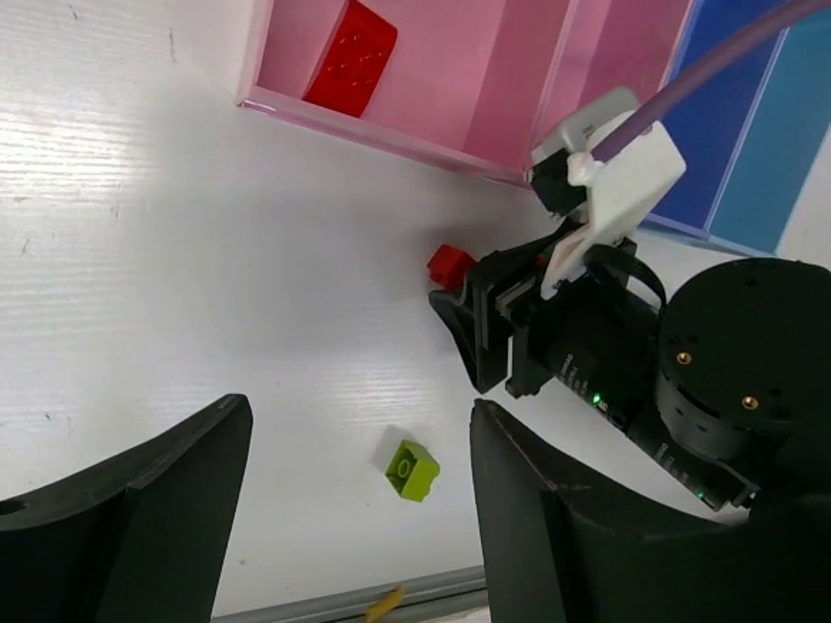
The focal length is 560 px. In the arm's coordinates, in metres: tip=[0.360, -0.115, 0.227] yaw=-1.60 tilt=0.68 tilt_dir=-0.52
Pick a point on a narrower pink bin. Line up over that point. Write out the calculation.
Narrower pink bin: pixel (484, 74)
Going straight down, the gripper lands at: (243, 279)
Gap right in the picture ~ 0.155 m
Gap up in the picture ~ 0.124 m
Picture right, in the arm's axes = (cos(yaw), sin(yaw)) = (cos(-1.60), sin(-1.60)) = (-0.029, -1.000)
Picture up, in the arm's axes = (-sin(yaw), cos(yaw)) = (1.000, -0.029)
Move = gap right * picture right + gap up * picture up = 0.155 * (-0.029, -1.000) + 0.124 * (1.000, -0.029) = (0.120, -0.159) m
New position = tip + move = (0.360, -0.115) + (0.120, -0.159) = (0.480, -0.274) m
Length of the move = sqrt(0.120**2 + (-0.159)**2) = 0.199 m
Lined up before the move (within 0.02 m)? 0.199 >= 0.02, so no
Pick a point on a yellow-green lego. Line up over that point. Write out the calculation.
Yellow-green lego: pixel (411, 472)
Going straight down, the gripper lands at: (243, 279)
Gap right in the picture ~ 0.107 m
Gap up in the picture ~ -0.142 m
Picture right, in the arm's axes = (cos(yaw), sin(yaw)) = (cos(-1.60), sin(-1.60)) = (-0.029, -1.000)
Picture up, in the arm's axes = (-sin(yaw), cos(yaw)) = (1.000, -0.029)
Move = gap right * picture right + gap up * picture up = 0.107 * (-0.029, -1.000) + (-0.142) * (1.000, -0.029) = (-0.145, -0.103) m
New position = tip + move = (0.360, -0.115) + (-0.145, -0.103) = (0.215, -0.218) m
Length of the move = sqrt((-0.145)**2 + (-0.103)**2) = 0.178 m
Lined up before the move (within 0.02 m)? 0.178 >= 0.02, so no
